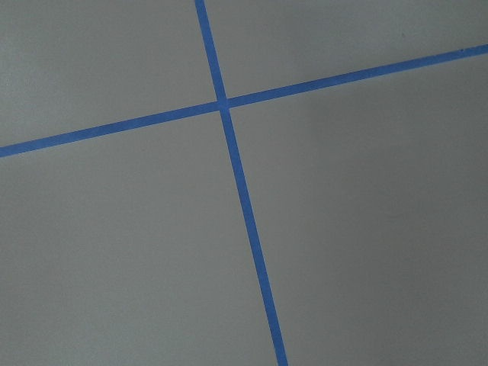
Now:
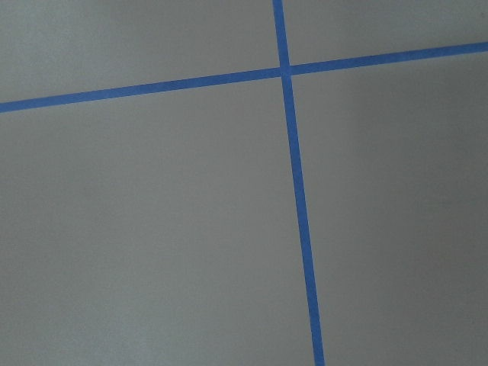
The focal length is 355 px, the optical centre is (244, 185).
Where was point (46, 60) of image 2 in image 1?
out of view
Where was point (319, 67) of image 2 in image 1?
[255, 98]
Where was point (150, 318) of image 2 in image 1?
out of view
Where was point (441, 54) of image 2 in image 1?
[370, 75]
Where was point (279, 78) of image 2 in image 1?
[217, 112]
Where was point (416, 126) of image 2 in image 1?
[355, 147]
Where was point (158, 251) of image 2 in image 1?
[110, 302]
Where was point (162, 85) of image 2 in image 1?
[98, 129]
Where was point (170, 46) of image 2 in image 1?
[102, 89]
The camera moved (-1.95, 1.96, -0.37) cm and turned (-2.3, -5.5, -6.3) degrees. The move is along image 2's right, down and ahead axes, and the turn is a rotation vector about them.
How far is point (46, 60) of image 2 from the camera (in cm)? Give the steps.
Match in image 1: out of view, so can't triangulate
Depth by eye: about 37.7 cm
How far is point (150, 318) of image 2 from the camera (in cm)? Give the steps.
Match in image 1: out of view, so can't triangulate
Depth by eye: about 37.3 cm
